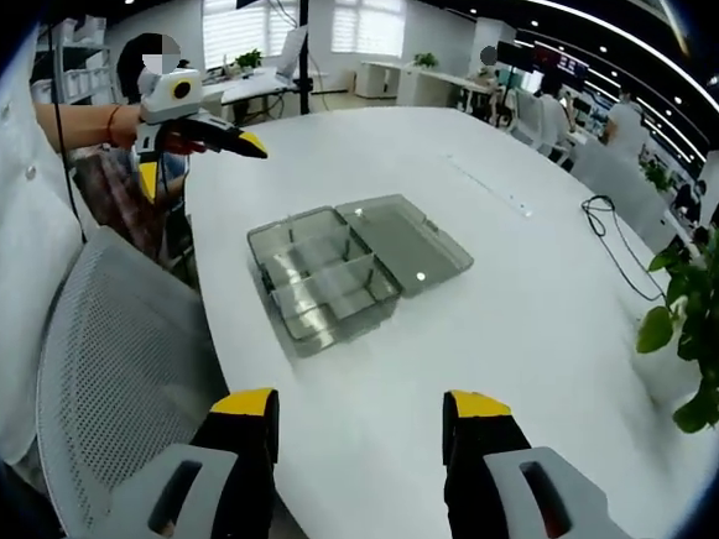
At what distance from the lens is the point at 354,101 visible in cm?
383.5

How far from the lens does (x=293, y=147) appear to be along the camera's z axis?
0.575m

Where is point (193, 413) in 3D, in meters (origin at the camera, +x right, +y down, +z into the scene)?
(-0.152, 0.130, 0.177)

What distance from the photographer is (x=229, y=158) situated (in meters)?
0.537

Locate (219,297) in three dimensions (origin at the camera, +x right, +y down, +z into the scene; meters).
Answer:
(-0.168, 0.032, 0.282)

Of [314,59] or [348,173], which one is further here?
[314,59]

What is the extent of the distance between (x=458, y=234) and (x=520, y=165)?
510 mm

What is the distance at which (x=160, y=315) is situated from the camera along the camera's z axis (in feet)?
0.698

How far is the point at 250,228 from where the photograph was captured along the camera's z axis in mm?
367

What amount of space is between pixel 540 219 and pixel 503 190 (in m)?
0.108

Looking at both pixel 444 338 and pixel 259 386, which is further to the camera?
pixel 444 338

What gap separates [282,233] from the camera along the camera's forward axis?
0.316m

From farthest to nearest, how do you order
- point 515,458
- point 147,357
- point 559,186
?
1. point 559,186
2. point 147,357
3. point 515,458

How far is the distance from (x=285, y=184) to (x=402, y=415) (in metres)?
0.417

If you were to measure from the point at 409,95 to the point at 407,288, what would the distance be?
160.15 inches

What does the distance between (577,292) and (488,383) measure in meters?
0.257

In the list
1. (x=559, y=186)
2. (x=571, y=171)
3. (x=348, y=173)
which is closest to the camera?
(x=348, y=173)

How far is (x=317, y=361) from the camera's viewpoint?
242mm

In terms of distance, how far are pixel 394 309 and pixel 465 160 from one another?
52.5 cm

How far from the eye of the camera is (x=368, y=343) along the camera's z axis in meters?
0.259

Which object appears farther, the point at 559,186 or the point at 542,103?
the point at 542,103

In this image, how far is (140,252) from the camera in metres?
0.206

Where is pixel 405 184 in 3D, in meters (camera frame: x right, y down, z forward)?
(0.086, -0.161, 0.475)
